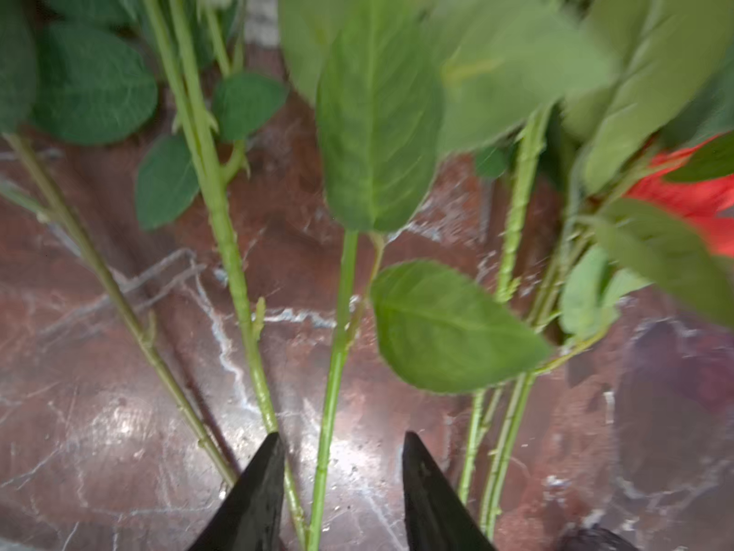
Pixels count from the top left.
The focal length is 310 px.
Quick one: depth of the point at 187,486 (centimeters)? Roughly 13.0 cm.
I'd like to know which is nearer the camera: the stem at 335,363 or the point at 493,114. The point at 493,114.
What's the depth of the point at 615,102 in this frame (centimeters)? Roughly 12.3 cm.
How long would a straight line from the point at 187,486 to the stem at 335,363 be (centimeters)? Roughly 8.2 cm.
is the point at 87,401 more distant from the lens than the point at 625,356 No.
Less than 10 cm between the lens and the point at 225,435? No.
